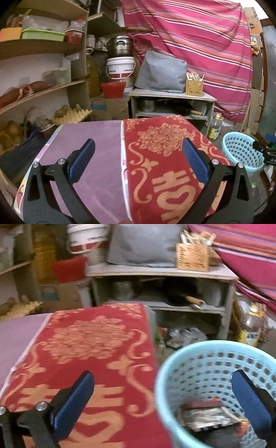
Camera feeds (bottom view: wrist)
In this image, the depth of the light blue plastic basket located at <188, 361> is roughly 0.322 m.
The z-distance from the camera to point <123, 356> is 0.341 m.
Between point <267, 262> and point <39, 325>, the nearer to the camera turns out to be point <39, 325>.
